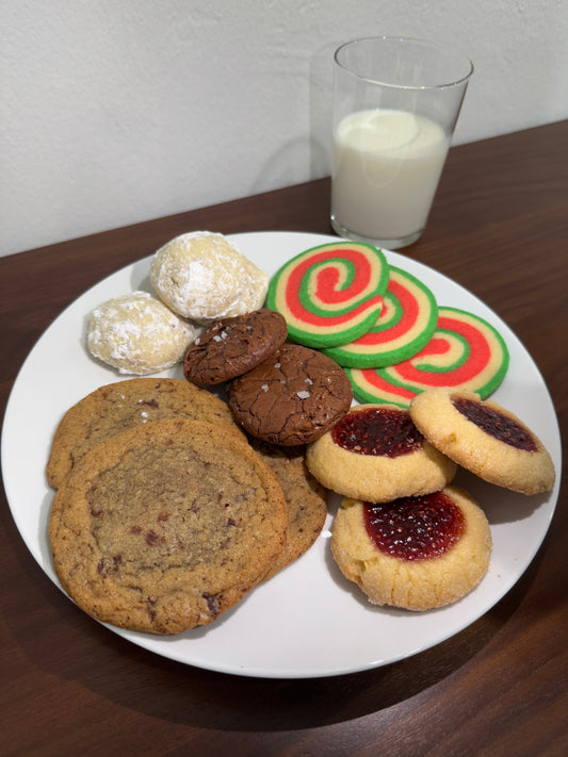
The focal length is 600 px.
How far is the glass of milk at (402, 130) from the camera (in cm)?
37.0
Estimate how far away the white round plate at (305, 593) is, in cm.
22.7
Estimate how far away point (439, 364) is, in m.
0.303
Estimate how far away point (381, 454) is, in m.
0.242
